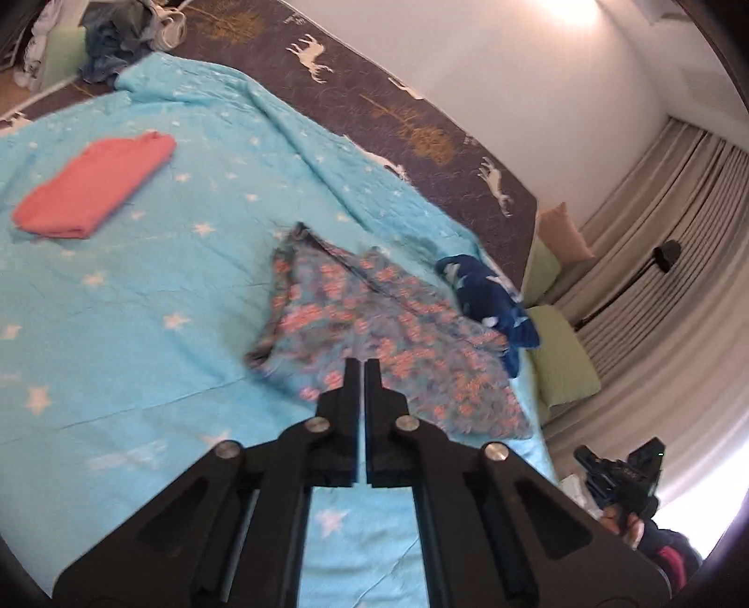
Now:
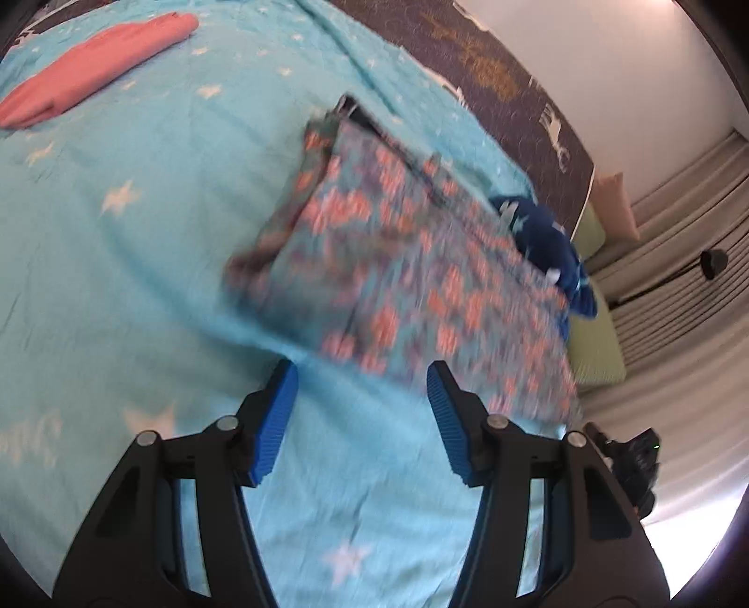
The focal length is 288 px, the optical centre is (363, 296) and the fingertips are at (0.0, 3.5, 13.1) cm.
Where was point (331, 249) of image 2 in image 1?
[297, 344]
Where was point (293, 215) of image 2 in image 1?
[274, 326]
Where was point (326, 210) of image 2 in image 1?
[292, 321]
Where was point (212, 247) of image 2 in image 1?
[233, 349]
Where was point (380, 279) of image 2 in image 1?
[327, 357]
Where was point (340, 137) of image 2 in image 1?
[296, 265]
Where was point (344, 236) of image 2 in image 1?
[305, 335]
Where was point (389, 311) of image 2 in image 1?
[336, 375]
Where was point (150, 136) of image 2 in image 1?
[173, 274]
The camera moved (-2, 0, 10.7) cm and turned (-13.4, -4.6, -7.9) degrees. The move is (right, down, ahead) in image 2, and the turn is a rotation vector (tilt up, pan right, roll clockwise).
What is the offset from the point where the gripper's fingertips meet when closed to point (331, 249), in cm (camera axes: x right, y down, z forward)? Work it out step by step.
Match in image 1: (297, 344)
Lens distortion: too large to triangulate
Depth by eye ~ 14.3 cm
Right of the camera = (x - centre x) * depth / focal length = (331 - 363) * 14.3 / 288 = -1.6 cm
Down from the camera = (y - centre y) * depth / focal length = (249 - 296) * 14.3 / 288 = -2.3 cm
Offset = (right, down, depth) - fingertips = (-1.6, -2.3, 14.3) - (0.0, 3.5, 13.1) = (-1.6, -5.8, 1.2) cm
Between the fingers? no
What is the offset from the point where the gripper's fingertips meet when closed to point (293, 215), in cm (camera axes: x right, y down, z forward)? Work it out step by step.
Match in image 1: (274, 326)
Lens distortion: too large to triangulate
Depth by eye ~ 14.3 cm
Right of the camera ~ -3.6 cm
Down from the camera ~ -4.2 cm
Offset = (right, down, depth) - fingertips = (-3.6, -4.2, 14.3) - (0.0, 3.5, 13.1) = (-3.6, -7.7, 1.2) cm
Between the fingers? no
